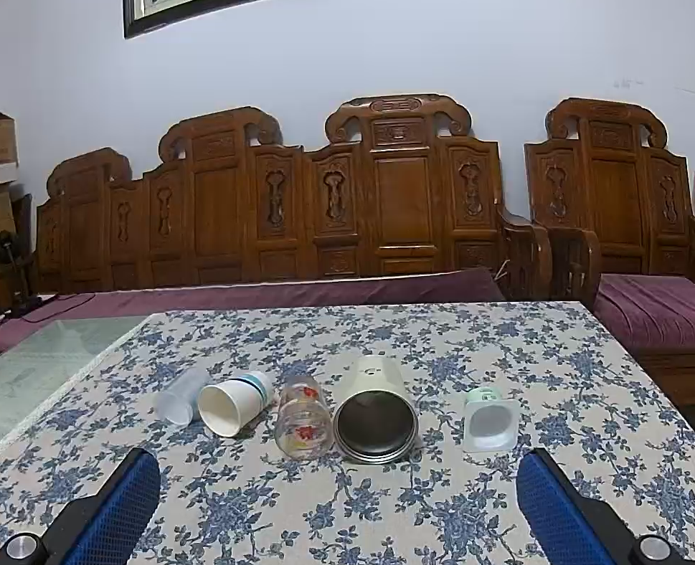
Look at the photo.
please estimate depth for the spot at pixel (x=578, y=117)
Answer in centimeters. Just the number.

140.1

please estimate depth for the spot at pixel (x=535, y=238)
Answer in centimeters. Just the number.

97.0

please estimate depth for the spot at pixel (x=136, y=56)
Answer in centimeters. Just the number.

162.2

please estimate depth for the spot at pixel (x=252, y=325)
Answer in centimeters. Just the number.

88.4

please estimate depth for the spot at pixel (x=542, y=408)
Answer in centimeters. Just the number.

52.0

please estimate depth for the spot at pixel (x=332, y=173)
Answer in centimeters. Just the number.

158.8

